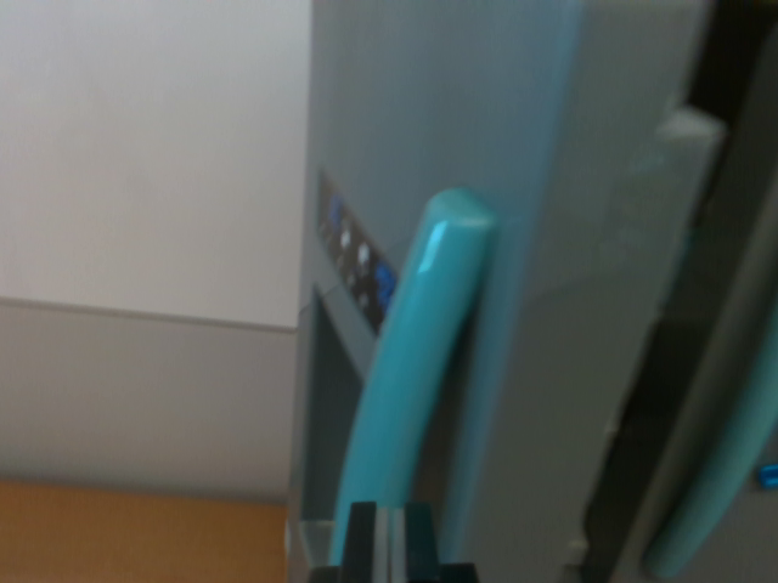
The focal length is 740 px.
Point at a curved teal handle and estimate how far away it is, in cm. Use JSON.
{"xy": [433, 298], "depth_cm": 17.9}
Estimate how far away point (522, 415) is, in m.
0.187
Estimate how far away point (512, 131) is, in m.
0.162
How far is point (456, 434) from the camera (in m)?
0.198
